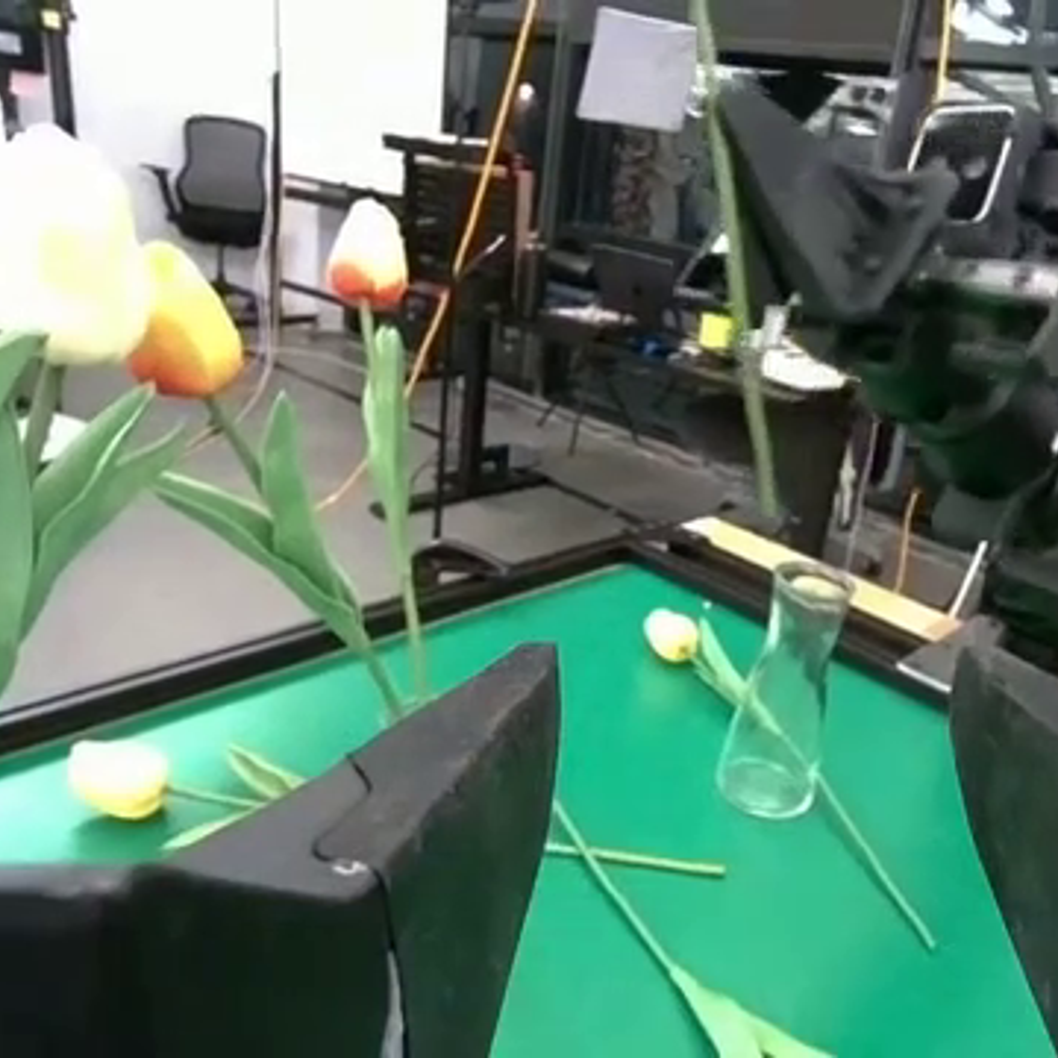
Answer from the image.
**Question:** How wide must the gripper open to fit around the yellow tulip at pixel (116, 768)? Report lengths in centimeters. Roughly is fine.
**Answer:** 4 cm or so.

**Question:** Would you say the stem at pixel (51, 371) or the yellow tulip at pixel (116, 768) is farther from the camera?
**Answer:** That would be the yellow tulip.

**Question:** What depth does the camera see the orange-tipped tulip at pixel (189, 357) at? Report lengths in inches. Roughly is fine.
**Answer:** Its depth is about 10 in.

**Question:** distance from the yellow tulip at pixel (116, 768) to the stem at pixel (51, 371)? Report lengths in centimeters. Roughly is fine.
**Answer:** roughly 32 cm

